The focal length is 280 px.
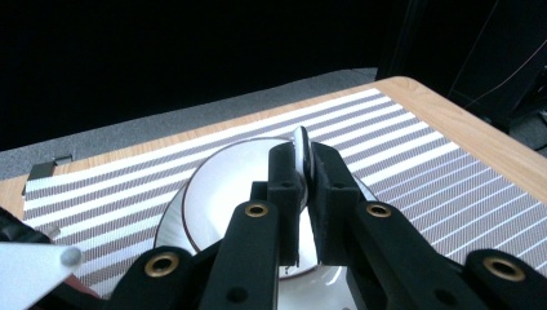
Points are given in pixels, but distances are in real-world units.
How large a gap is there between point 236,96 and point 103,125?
588 mm

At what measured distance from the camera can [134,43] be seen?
1.019 m

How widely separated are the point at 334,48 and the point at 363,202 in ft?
4.780

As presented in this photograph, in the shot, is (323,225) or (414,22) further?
(414,22)

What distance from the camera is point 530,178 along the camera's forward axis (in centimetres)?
29.1

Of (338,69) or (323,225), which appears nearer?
(323,225)

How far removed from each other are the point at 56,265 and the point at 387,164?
29.2cm

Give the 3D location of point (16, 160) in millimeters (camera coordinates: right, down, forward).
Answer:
(-1010, 24, 1094)

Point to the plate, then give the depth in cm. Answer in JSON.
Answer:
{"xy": [169, 227], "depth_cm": 22.0}

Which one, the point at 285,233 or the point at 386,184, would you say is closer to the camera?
the point at 285,233

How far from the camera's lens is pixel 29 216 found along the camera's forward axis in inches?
10.31

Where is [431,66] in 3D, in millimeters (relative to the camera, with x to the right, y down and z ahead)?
(666, -370, 1172)

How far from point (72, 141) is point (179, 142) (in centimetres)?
111.7

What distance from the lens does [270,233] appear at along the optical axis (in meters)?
0.063

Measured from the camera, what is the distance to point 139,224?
25.4 cm

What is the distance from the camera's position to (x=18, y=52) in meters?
0.901

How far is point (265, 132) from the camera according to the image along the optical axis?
35.1cm

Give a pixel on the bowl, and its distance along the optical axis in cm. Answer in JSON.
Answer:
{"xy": [219, 187], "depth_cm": 21.4}

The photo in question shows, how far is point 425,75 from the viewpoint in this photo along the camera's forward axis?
47.84 inches
